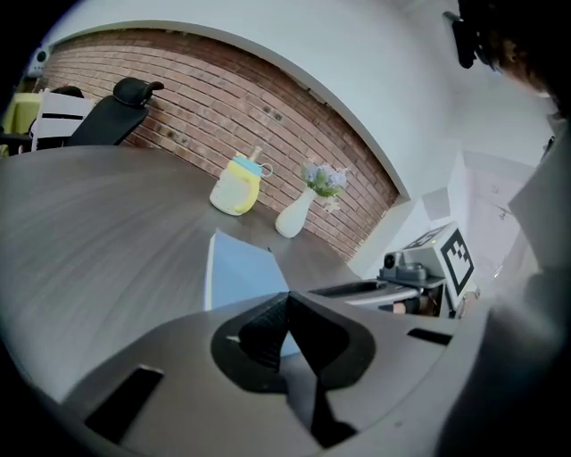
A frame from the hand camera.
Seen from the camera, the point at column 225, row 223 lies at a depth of 12.6in.
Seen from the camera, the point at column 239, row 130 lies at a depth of 22.0in.
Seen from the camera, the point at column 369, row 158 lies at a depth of 29.3in.
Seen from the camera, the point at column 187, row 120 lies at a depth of 18.6in.
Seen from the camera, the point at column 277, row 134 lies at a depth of 23.8in.
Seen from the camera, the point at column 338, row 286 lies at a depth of 6.0in.
